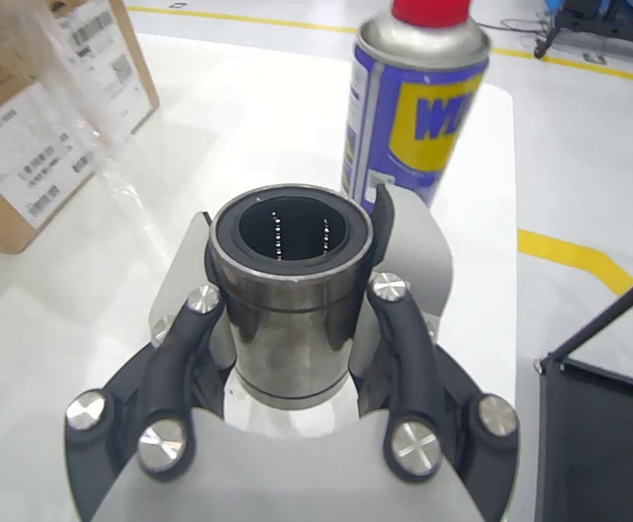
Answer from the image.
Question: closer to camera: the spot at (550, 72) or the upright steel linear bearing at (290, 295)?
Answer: the upright steel linear bearing at (290, 295)

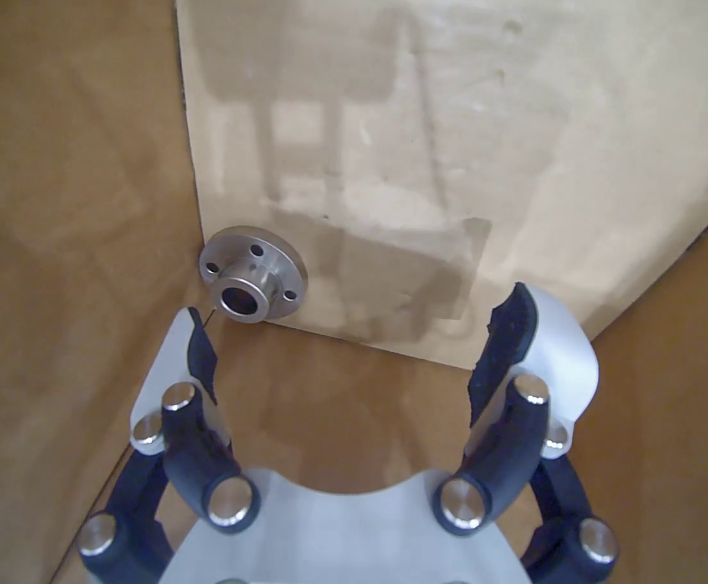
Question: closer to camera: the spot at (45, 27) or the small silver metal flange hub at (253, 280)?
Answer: the spot at (45, 27)

